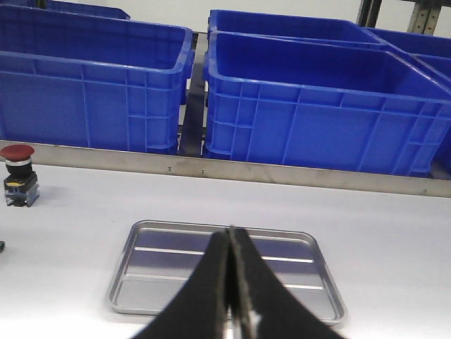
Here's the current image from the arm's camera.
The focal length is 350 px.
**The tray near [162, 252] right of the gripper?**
no

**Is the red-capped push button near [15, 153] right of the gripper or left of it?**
left

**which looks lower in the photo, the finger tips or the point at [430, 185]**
the finger tips

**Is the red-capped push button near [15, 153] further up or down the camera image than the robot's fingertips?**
up

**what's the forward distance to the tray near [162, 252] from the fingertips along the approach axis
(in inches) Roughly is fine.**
10in

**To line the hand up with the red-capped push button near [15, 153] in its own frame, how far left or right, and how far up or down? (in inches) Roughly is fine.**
10in left; 3in down

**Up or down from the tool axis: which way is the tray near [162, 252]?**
down

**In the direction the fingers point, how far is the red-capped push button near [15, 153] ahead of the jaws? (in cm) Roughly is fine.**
31cm

